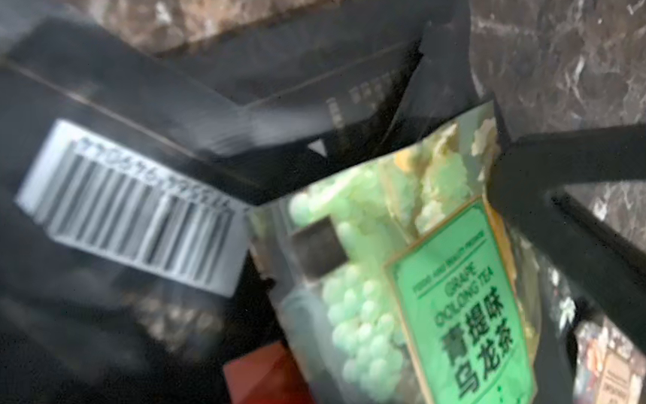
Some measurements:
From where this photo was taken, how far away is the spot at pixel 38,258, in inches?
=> It's 3.3 in away.
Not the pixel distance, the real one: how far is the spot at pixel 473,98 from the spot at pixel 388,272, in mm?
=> Roughly 64 mm.
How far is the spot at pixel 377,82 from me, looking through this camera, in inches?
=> Maybe 4.6 in.
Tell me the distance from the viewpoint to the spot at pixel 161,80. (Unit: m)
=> 0.091 m, roughly.
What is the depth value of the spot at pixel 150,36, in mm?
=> 94 mm or so.
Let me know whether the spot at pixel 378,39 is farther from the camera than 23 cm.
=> no
